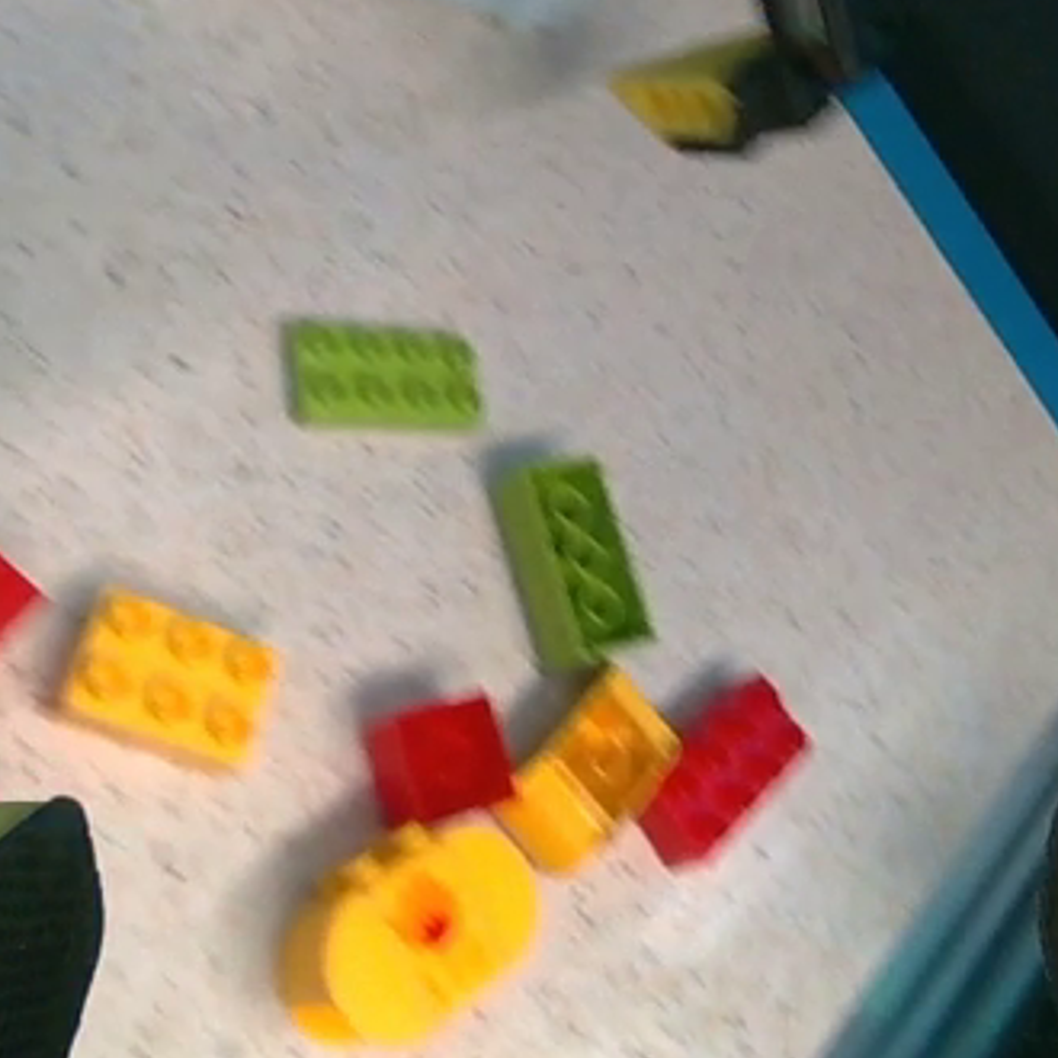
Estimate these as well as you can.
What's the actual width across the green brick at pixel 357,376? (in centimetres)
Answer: 3.3 cm.
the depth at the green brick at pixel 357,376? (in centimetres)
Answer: 38.9 cm.
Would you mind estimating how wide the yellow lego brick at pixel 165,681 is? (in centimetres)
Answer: 3.2 cm.
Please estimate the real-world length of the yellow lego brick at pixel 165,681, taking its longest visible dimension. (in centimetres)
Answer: 4.7 cm.
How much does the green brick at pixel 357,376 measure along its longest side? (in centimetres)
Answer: 6.1 cm.
